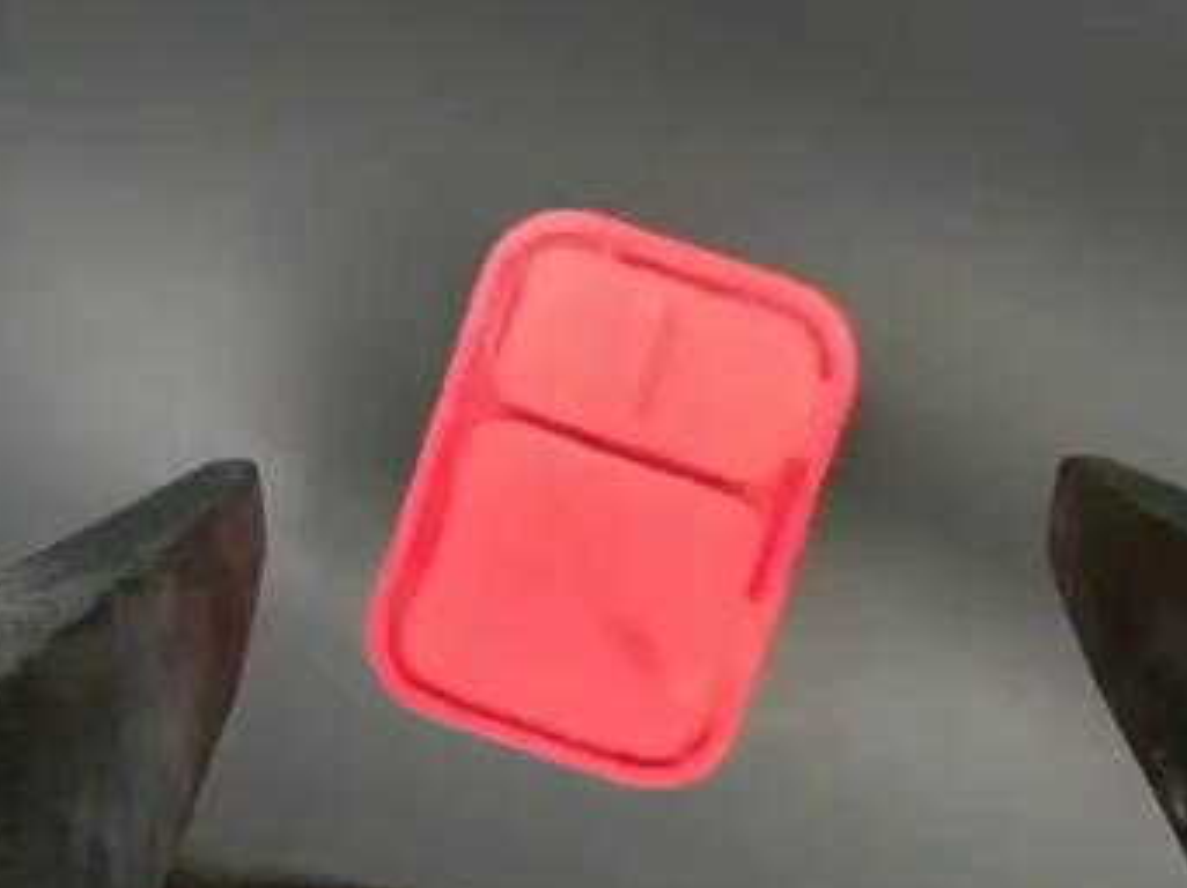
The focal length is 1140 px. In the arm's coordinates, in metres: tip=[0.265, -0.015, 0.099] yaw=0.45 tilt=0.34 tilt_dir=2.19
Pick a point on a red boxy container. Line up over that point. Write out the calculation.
Red boxy container: pixel (647, 383)
Where the gripper would land: (676, 457)
Offset right in the image ≈ -0.003 m
Offset up in the image ≈ 0.009 m
Image right, in the arm's axes = (cos(yaw), sin(yaw)) = (cos(0.45), sin(0.45)) = (0.900, 0.435)
Image up, in the arm's axes = (-sin(yaw), cos(yaw)) = (-0.435, 0.900)
Move = offset right · image right + offset up · image up = -0.003 · (0.900, 0.435) + 0.009 · (-0.435, 0.900) = (-0.007, 0.007) m
Target = tip + move = (0.265, -0.015) + (-0.007, 0.007) = (0.258, -0.008) m
Length of the move = √((-0.007)² + 0.007²) = 0.010 m
Already lined up (within 0.02 m)? 0.010 < 0.02, so yes
